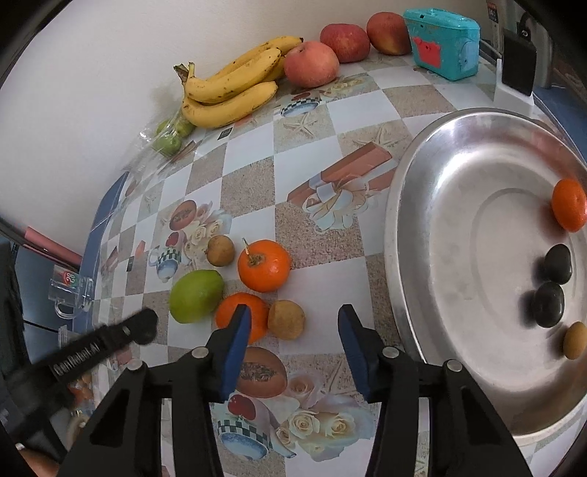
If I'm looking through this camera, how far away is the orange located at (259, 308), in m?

0.144 metres

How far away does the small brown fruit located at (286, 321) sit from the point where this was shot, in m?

0.132 metres

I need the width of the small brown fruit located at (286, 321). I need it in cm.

2.3 centimetres

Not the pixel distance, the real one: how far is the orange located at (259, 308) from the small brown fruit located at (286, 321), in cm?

2.2 centimetres

